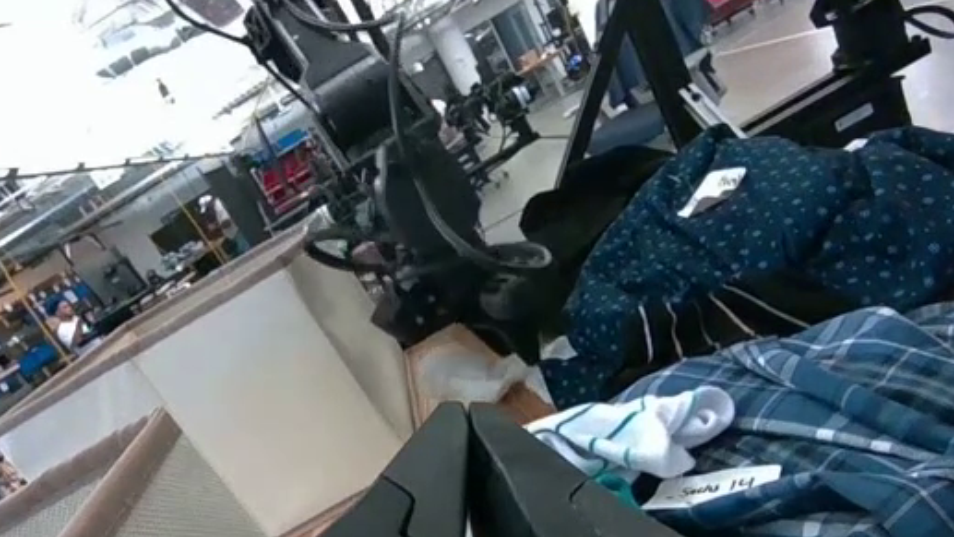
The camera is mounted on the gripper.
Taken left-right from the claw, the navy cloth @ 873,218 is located 26 cm to the right.
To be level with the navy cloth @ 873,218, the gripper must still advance 25 cm.
